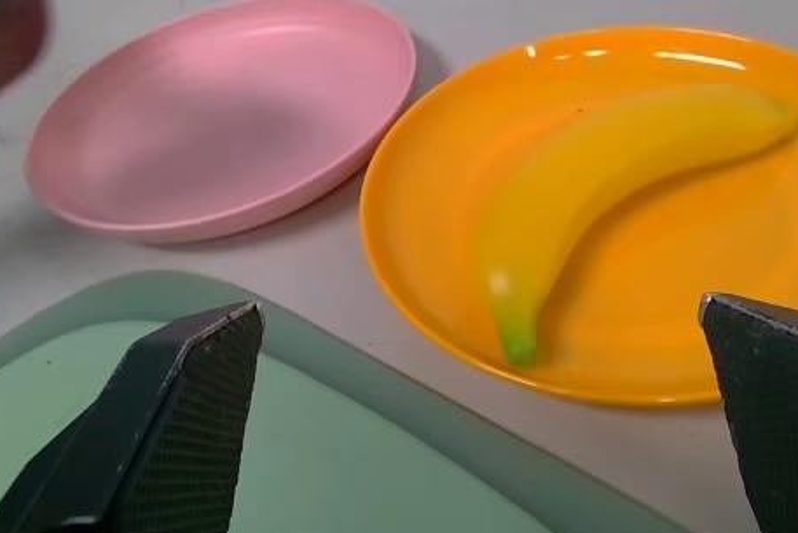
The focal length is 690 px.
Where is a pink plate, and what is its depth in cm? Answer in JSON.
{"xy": [247, 105], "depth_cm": 36.7}
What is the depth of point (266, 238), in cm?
29.3
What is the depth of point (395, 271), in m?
0.246
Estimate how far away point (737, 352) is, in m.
0.091
